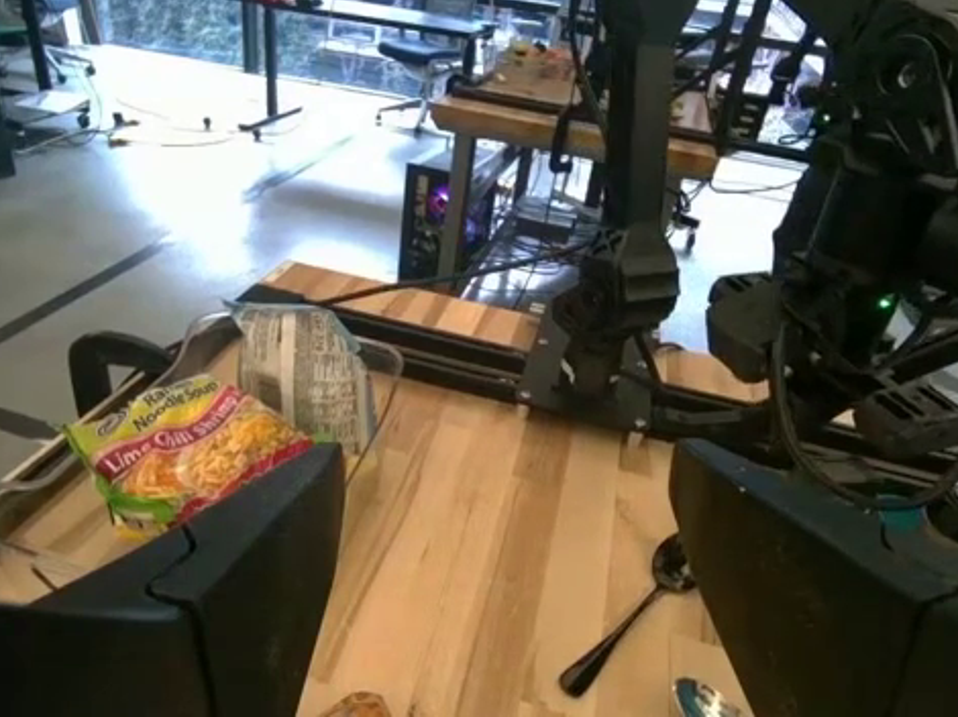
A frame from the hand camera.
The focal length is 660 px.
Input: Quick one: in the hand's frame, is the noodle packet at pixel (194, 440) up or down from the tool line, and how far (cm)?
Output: down by 13.6cm
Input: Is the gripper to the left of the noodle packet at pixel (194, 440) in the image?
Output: no
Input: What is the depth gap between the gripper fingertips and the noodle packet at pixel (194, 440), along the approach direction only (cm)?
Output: 27.5cm
